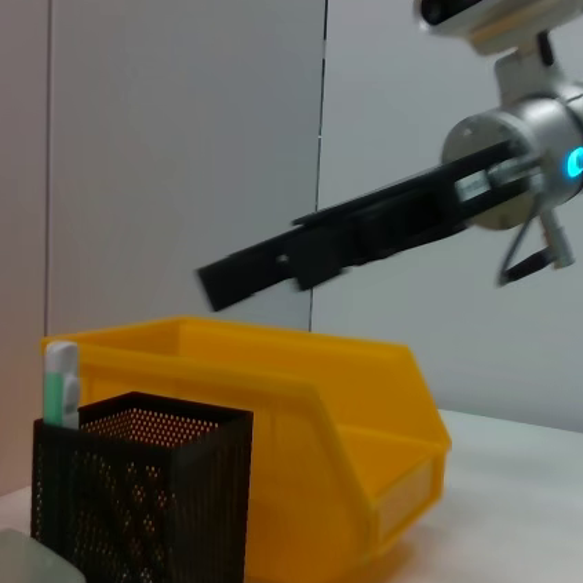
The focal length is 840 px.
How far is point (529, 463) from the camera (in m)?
0.720
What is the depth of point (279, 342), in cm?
59.4
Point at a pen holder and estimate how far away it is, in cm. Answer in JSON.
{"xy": [141, 488], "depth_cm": 35.5}
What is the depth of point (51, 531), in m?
0.372
